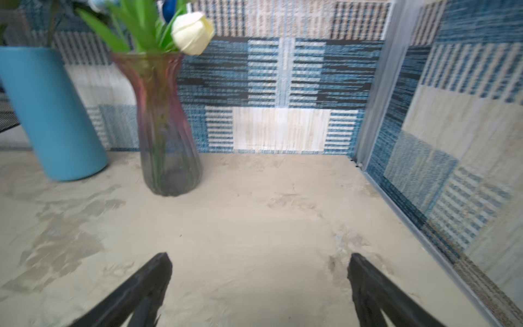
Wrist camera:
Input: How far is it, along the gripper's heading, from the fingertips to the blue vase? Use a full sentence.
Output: Along the tool axis, the blue vase sits beyond the tool tip by 25.2 centimetres.
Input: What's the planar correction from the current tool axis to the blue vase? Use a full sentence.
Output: The sideways and vertical offset from the gripper's axis to the blue vase is 34.6 centimetres left and 2.0 centimetres up.
